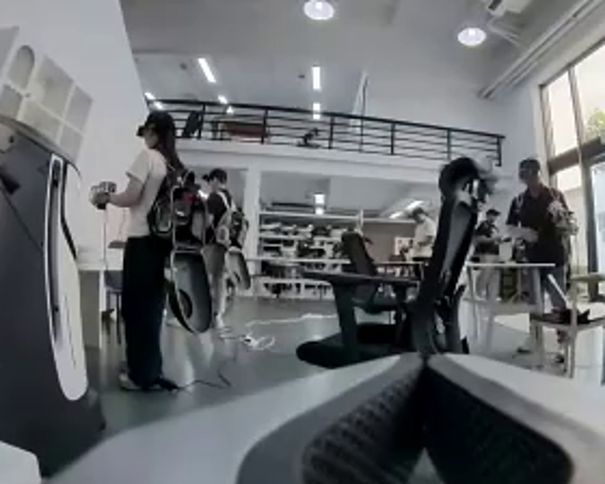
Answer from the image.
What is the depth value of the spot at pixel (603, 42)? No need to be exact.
314 centimetres, roughly.
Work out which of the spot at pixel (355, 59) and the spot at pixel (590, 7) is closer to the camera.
It looks like the spot at pixel (590, 7) is nearer.
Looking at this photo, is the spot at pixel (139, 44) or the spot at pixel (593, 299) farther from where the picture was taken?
It would be the spot at pixel (139, 44).
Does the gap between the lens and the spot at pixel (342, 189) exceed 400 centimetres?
yep
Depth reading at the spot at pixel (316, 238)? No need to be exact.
That's 646 centimetres.
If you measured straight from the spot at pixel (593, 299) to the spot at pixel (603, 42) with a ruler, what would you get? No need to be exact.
approx 447 centimetres
